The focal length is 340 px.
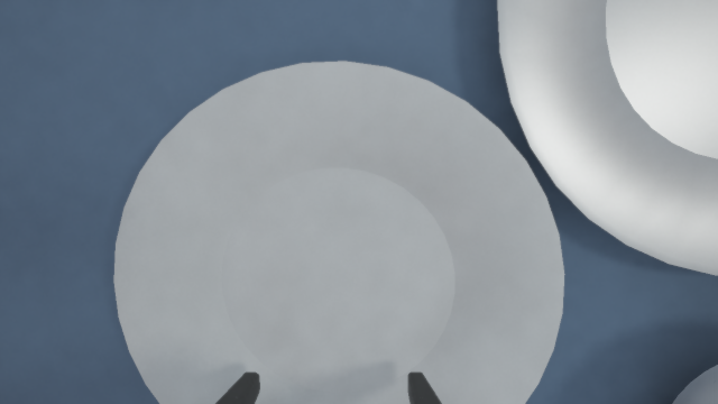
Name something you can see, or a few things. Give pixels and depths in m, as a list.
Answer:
- plate [338, 247]: 0.145 m

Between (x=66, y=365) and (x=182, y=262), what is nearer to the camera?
(x=182, y=262)

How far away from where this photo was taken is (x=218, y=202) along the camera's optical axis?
0.140m

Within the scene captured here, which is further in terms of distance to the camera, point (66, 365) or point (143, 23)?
point (66, 365)

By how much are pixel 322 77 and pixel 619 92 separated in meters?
0.115

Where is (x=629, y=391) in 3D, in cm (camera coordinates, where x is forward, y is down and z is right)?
(15.3, 8.5, 12.2)

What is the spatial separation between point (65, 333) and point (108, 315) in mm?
23

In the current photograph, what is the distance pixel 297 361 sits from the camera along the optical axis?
15.3 centimetres

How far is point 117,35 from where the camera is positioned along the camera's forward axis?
0.141 m

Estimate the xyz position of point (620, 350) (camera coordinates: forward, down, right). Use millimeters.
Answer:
(151, 66, 116)

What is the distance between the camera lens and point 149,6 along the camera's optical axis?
5.48 inches

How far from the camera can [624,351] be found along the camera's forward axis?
151 mm

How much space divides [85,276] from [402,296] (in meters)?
0.144

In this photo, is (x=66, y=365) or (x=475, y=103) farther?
(x=66, y=365)

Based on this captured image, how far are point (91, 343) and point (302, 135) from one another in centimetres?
14.2

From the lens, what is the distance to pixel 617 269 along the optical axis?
0.146 meters

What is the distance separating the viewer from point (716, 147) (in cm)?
13.4

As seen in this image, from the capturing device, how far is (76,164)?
14.9 cm
